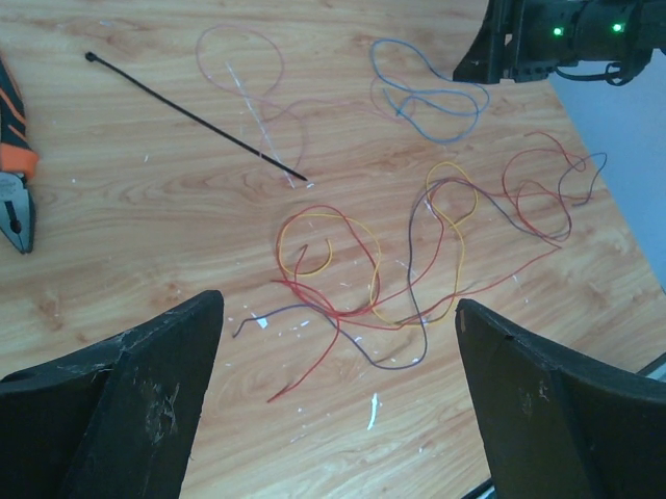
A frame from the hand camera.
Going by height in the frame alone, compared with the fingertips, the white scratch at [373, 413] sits lower.
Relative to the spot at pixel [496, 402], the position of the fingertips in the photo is higher.
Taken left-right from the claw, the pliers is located 264mm left.
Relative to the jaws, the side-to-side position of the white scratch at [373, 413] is 32mm right.
